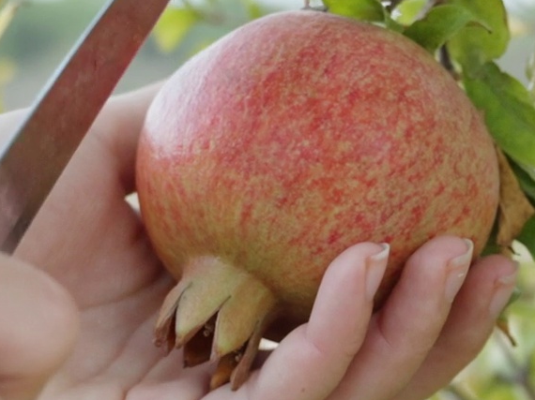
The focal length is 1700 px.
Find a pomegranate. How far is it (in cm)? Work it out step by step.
Location: (298, 173)
Edges: (165, 263), (447, 73)
Span in the image = sqrt((447 - 165)**2 + (263 - 73)**2) = 340 px
True span ~ 8.4 cm
Distance = focal length * true span / span in the image = 1700 * 8.4 / 340 = 42.0 cm
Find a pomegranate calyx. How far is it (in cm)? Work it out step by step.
Location: (216, 317)
Edges: (207, 255), (234, 387)
Span in the image = sqrt((234 - 207)**2 + (387 - 255)**2) = 135 px
True span ~ 3.5 cm
Distance = focal length * true span / span in the image = 1700 * 3.5 / 135 = 44.1 cm
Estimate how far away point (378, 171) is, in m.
0.409
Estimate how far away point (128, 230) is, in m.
0.515
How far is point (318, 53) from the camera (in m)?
0.417
